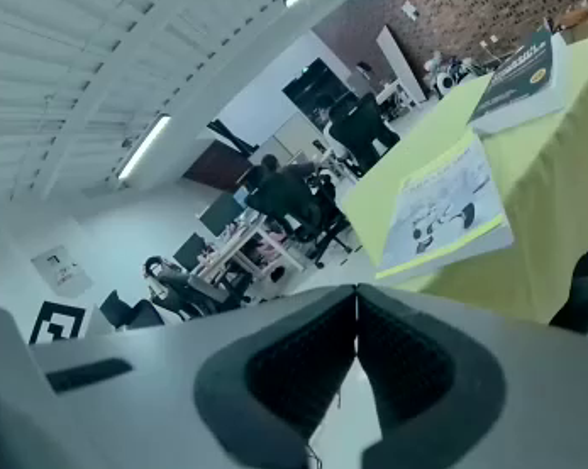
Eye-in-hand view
- At what distance from the camera does point (390, 4) appear? Tell me briefly.
- About 2.92 m from the camera.
- Please report the distance between the lens and point (421, 17). Tell me briefly.
- Roughly 2.62 m.
- How far from point (390, 4) is point (421, 17)? Answer in a sentence.
- I get 0.73 m.
- How big is the depth gap between point (143, 246) and point (463, 5)? Answer in a sentence.
- It's 1.77 m farther away.
- Is point (529, 137) out past 0.1 m from the camera? Reply YES or NO.
- YES
- Point (473, 87) vs point (348, 117): is the first one farther from the camera? Reply YES or NO.
- NO
- Next, the distance between point (529, 137) and point (348, 117). Tell me briefly.
- Around 1.82 m.
- If I drew a straight line from point (143, 246) to point (473, 87), how long would it be? Tell me briefly.
- roughly 4.07 m
